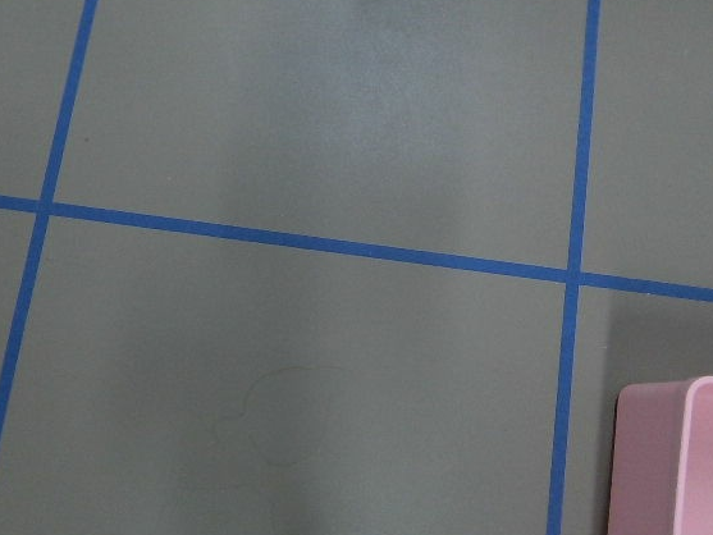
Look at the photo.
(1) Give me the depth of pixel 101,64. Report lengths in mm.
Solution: 458 millimetres
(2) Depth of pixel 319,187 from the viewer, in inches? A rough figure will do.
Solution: 18 inches
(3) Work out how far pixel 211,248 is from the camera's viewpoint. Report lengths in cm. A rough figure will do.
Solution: 44 centimetres
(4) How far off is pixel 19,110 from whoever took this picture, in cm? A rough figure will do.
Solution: 45 centimetres
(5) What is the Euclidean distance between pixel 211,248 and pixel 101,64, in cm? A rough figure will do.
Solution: 17 centimetres
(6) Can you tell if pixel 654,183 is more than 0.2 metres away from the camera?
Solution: yep
